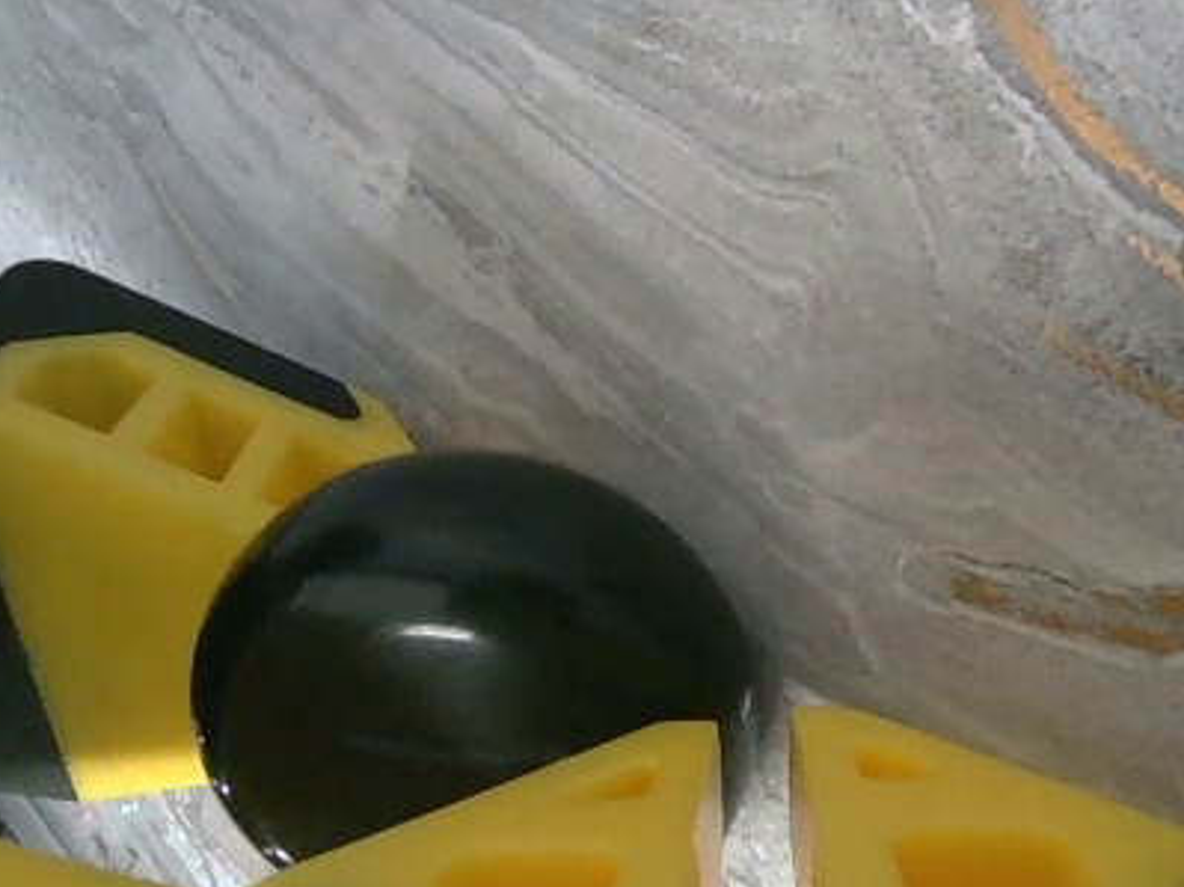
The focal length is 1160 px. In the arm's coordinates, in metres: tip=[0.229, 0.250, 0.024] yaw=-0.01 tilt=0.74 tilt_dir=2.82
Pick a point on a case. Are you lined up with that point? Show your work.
Case: pixel (455, 639)
Going straight down, the gripper lands at: (836, 707)
Gap right in the image: about -0.016 m
Gap up in the image: about 0.013 m
Image right, in the arm's axes = (cos(yaw), sin(yaw)) = (cos(-0.01), sin(-0.01)) = (1.000, -0.010)
Image up, in the arm's axes = (-sin(yaw), cos(yaw)) = (0.010, 1.000)
Move = gap right * image right + gap up * image up = -0.016 * (1.000, -0.010) + 0.013 * (0.010, 1.000) = (-0.016, 0.013) m
Target = tip + move = (0.229, 0.250) + (-0.016, 0.013) = (0.213, 0.263) m
Length of the move = sqrt((-0.016)^2 + 0.013^2) = 0.021 m
Lined up (within 0.02 m)? 0.021 >= 0.02, so no
